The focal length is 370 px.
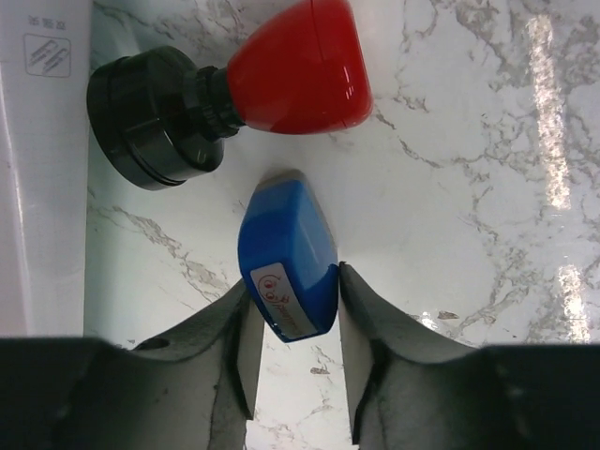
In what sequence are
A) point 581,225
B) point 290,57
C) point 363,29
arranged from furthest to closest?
point 581,225, point 363,29, point 290,57

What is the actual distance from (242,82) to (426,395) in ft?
0.28

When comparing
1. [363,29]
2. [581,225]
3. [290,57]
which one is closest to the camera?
[290,57]

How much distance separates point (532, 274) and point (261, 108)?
0.13 m

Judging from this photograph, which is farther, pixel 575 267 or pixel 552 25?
pixel 575 267

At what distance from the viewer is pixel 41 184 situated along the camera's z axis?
11.3 cm

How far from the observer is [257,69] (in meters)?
0.10

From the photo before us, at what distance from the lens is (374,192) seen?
0.464ft

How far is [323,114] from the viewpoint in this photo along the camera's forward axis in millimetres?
100

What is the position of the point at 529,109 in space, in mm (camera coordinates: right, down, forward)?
(72, -38, 117)

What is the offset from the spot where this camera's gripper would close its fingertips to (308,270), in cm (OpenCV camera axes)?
(0.3, -0.5, -3.8)

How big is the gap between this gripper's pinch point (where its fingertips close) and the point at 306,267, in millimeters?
41

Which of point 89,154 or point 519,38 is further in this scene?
point 89,154

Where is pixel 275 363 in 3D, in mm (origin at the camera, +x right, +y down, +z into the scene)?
(-17, 78, 209)

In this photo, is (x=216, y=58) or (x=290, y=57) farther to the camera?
(x=216, y=58)

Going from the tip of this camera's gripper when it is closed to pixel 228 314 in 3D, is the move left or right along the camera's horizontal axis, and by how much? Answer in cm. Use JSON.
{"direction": "left", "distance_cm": 1.8}

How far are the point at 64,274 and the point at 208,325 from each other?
0.09m

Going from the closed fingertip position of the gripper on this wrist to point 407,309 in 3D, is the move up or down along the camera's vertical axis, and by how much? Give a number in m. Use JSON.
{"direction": "down", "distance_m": 0.020}

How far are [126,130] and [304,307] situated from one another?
7.0cm

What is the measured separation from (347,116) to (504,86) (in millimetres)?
54

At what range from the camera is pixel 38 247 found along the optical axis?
126 millimetres

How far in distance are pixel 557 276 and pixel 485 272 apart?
28mm

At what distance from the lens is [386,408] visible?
0.205ft

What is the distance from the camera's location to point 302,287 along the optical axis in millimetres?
106

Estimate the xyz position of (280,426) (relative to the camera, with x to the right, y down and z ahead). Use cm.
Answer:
(-1.7, 13.4, 24.5)

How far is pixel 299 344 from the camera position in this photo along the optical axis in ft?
0.65

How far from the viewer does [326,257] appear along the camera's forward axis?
0.13m
